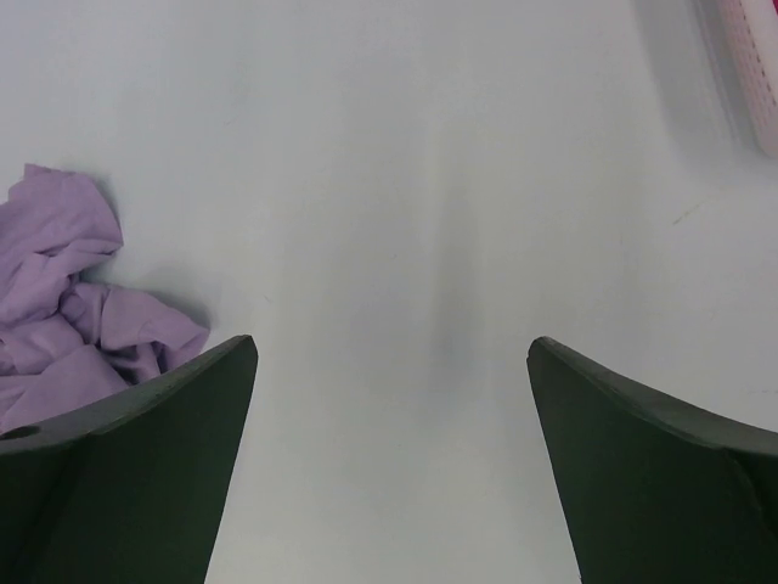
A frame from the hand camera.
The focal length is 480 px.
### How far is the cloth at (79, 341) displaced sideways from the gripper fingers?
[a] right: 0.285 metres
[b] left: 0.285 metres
[b] left: 0.285 metres

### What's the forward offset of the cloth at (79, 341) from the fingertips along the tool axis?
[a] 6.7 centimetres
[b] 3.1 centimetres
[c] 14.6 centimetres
[c] 14.6 centimetres

